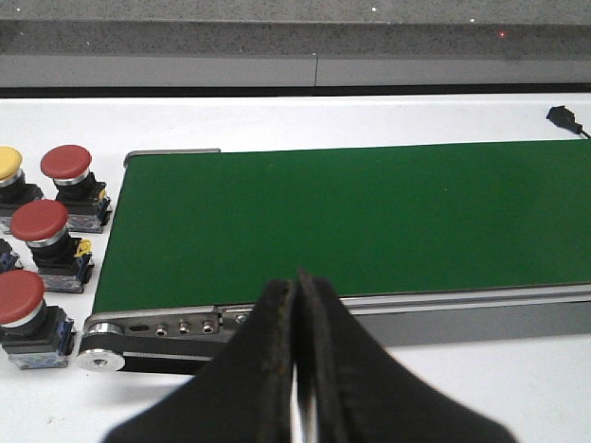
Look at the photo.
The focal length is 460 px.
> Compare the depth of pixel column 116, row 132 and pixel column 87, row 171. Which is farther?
Pixel column 116, row 132
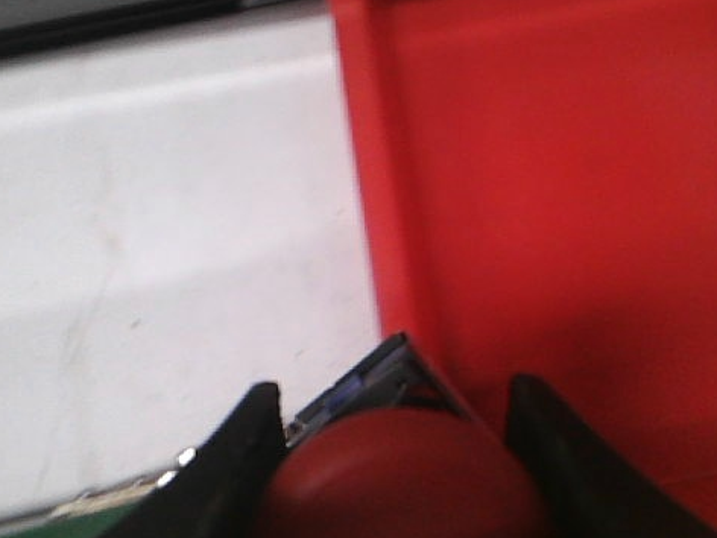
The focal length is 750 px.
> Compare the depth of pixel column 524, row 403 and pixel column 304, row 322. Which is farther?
Pixel column 304, row 322
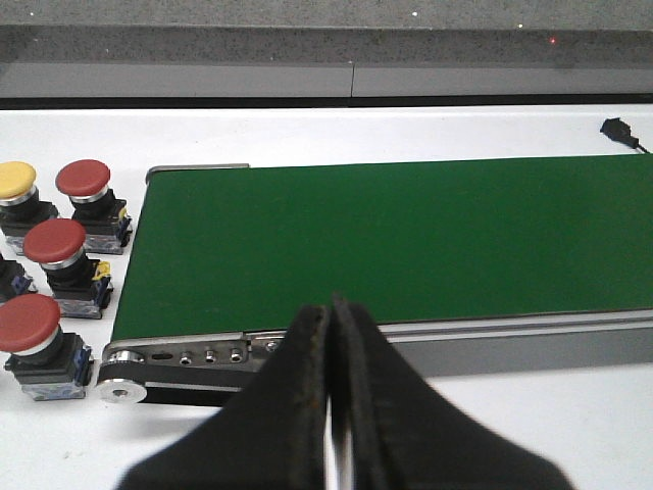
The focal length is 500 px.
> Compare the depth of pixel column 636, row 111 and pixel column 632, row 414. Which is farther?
Pixel column 636, row 111
